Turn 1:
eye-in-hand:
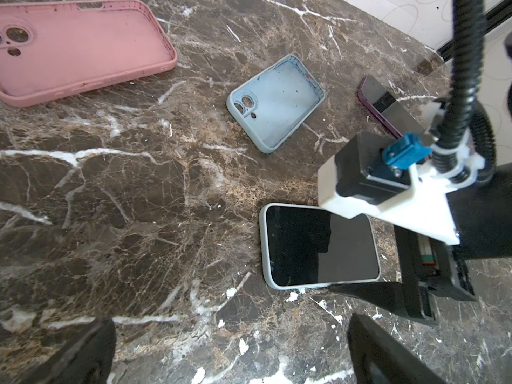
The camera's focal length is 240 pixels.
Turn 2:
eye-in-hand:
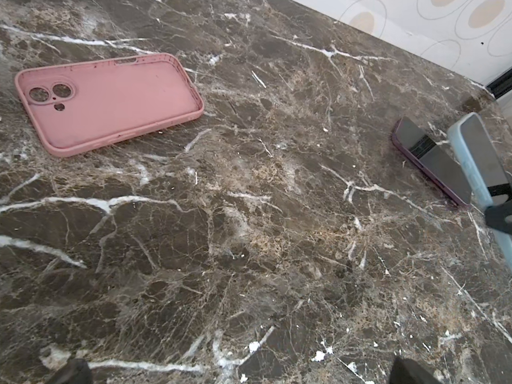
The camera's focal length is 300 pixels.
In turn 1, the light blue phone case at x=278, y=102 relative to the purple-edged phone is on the left.
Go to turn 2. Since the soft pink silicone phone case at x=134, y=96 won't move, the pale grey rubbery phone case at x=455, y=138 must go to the left in the image to meet it.
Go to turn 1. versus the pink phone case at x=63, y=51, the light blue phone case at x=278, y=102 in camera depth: farther
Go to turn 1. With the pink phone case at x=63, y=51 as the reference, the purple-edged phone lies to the right in the picture.
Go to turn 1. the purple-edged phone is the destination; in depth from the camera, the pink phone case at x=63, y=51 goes farther
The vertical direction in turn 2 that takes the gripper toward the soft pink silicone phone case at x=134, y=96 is up.
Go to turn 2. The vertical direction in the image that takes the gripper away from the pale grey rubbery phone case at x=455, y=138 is down.
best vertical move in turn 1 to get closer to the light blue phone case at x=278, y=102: up
